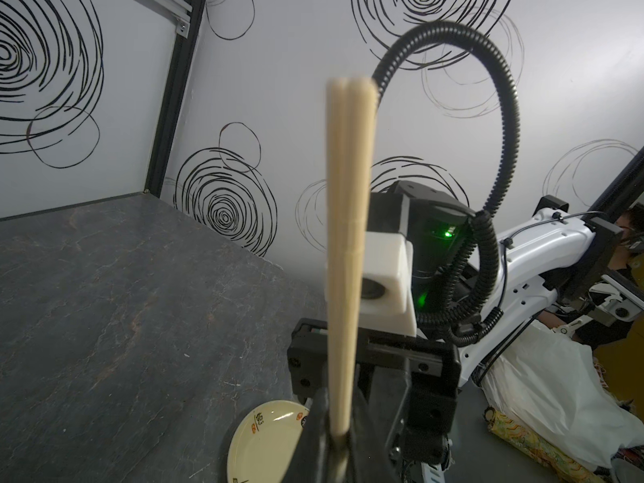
Input: What's the z-distance of the spot at pixel [186, 239] from the camera?
[A] 0.66 meters
[B] 1.32 meters
[C] 2.63 meters
Output: A
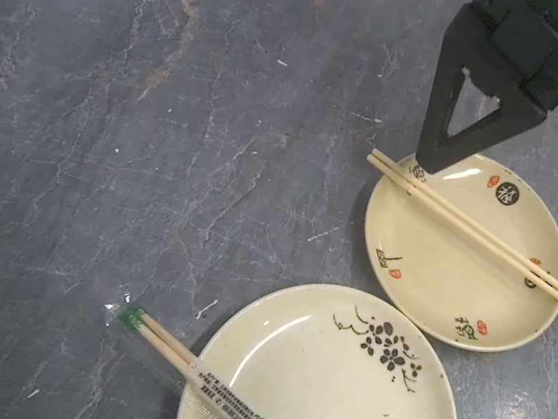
Input: What's the z-distance of the spot at pixel [379, 349] from the camera?
[A] 0.51 meters
[B] 0.28 meters
[C] 0.93 meters
Output: B
